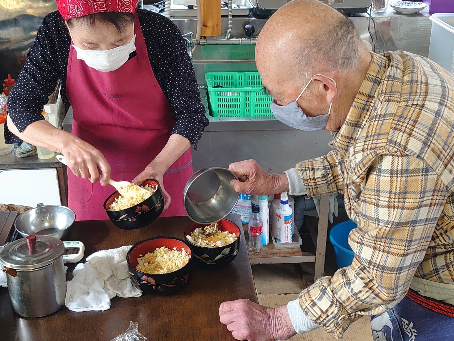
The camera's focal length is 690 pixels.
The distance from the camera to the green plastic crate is 2.69 metres.
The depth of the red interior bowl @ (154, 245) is 1.75 metres.
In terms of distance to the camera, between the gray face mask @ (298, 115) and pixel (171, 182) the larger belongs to pixel (171, 182).
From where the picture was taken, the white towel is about 1.67 metres away.
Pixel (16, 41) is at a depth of 2.90 metres.
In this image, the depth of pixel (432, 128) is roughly 1.43 metres.
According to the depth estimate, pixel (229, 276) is 1.71 metres from the camera.
